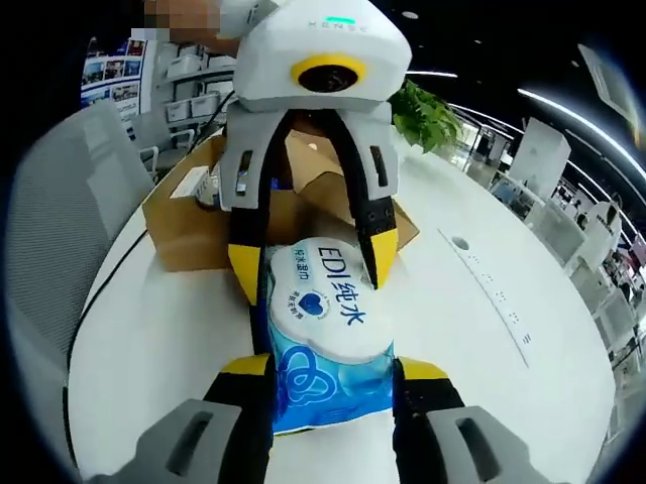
From the look of it, the wipes pack located at (328, 334) is 10.9 centimetres from the camera.
Going straight from pixel (307, 434) to the wipes pack located at (328, 334) covers 8.9 centimetres.
The straight-line distance between pixel (329, 443) and pixel (392, 209) is 17.4 centimetres.
